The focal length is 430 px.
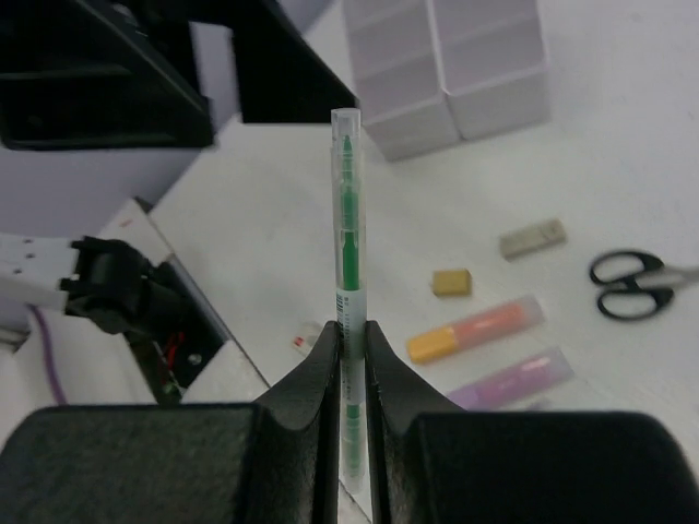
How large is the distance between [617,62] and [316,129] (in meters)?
0.361

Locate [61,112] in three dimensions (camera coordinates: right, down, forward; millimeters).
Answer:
(-96, -50, 137)

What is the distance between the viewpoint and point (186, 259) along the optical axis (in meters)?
0.609

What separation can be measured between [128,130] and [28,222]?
2.218 feet

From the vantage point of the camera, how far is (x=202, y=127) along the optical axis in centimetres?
12.9

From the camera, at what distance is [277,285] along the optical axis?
1.662 feet

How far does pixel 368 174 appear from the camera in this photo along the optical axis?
51.4cm

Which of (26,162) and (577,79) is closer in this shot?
(577,79)

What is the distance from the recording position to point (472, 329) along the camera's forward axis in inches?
14.34

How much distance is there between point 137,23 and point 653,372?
372 millimetres

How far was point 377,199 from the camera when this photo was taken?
0.492 metres

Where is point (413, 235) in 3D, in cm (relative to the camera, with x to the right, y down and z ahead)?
(5.8, -3.5, 44.9)

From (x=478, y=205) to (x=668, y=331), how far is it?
0.631 feet

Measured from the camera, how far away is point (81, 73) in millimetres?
131

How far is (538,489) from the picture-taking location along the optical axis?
0.098ft

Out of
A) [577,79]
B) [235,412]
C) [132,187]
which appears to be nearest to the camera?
[235,412]
